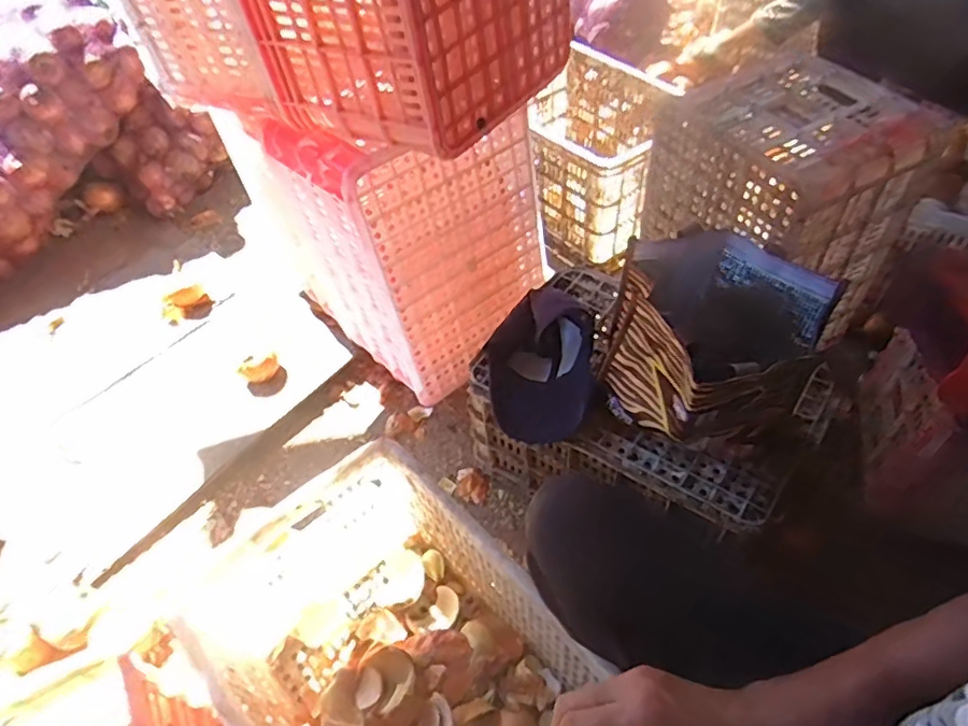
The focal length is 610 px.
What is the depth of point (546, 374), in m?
0.862
